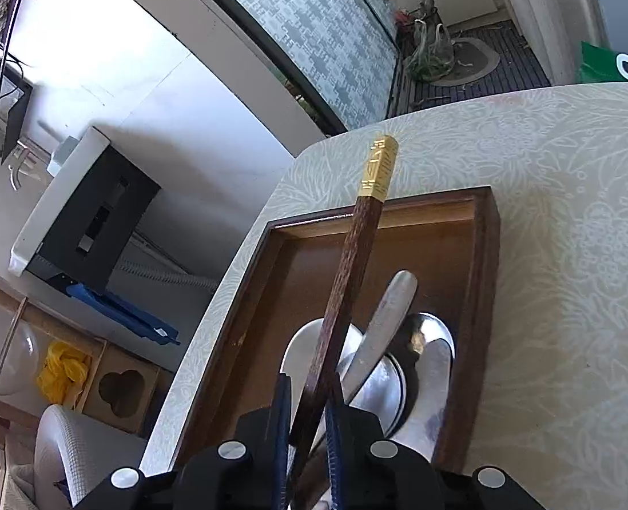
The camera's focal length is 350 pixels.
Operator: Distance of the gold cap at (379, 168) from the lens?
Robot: The camera is 11.1 cm from the gold cap at (379, 168).
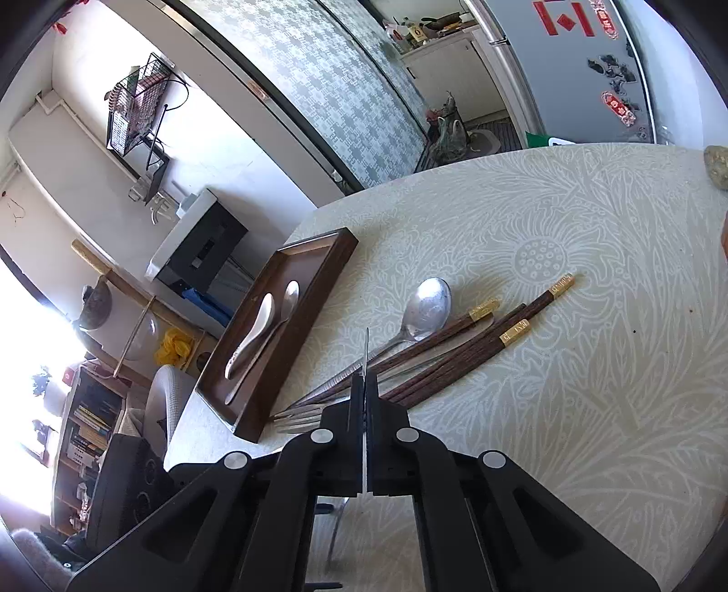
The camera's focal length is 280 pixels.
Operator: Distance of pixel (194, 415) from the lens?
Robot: The camera is 38.1 cm from pixel (194, 415).
